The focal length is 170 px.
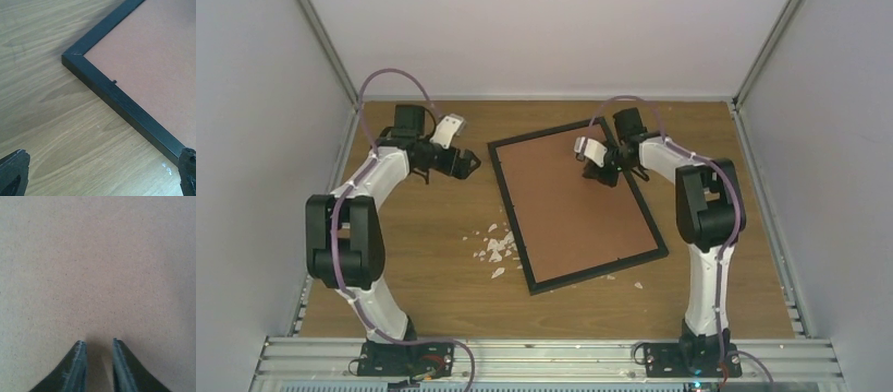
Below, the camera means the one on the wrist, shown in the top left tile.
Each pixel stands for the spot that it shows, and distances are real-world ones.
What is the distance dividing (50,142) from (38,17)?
17.8cm

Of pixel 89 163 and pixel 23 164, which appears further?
pixel 89 163

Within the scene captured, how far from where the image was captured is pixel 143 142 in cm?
21.7

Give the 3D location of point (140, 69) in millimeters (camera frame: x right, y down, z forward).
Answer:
(63, -43, 246)

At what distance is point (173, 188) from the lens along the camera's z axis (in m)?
0.206

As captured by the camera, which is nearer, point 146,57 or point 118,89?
point 118,89

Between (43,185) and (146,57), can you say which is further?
(146,57)

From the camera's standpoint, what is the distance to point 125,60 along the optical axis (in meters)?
0.245

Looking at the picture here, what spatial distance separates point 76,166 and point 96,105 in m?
0.078

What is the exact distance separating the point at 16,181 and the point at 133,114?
152 millimetres

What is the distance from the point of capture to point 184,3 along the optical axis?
0.985 ft

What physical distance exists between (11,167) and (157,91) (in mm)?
210

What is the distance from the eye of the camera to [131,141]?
21.4cm

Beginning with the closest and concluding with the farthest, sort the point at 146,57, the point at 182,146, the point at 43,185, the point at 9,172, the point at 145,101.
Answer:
the point at 9,172, the point at 43,185, the point at 182,146, the point at 145,101, the point at 146,57

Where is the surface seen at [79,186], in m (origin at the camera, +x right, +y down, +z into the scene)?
(-0.022, 0.102, 0.188)

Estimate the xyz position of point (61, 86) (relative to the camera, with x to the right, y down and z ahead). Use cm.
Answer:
(-4.8, -1.5, 21.9)

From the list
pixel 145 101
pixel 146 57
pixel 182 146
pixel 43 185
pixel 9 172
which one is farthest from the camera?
pixel 146 57

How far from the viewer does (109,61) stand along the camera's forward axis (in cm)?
23.7

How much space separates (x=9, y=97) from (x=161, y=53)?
0.751 ft

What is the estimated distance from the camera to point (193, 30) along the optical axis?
0.288 metres

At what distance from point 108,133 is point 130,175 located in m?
0.058

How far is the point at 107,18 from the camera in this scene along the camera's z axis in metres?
0.239

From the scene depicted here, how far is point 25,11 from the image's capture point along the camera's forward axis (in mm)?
241
